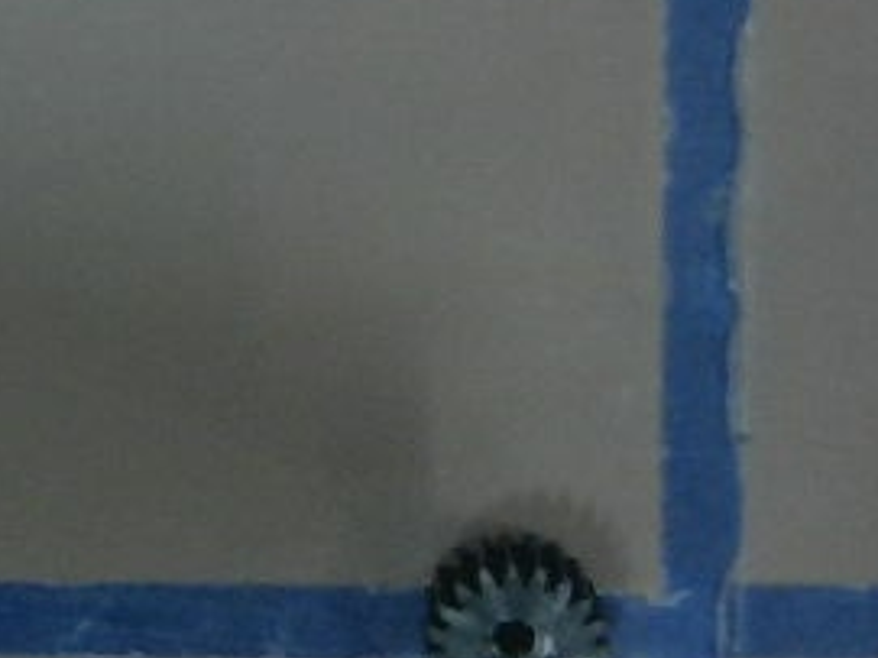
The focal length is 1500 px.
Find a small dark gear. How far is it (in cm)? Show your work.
Location: (519, 633)
Edge pixels: (429, 635), (607, 635)
Span in pixels = 607 − 429 = 178 px
Physical span ≈ 2.1 cm
Distance = focal length × physical span / span in pixels = 1500 × 2.1 / 178 = 17.7 cm
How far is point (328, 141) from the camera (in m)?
0.173
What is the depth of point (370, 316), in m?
0.175
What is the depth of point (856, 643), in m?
0.176
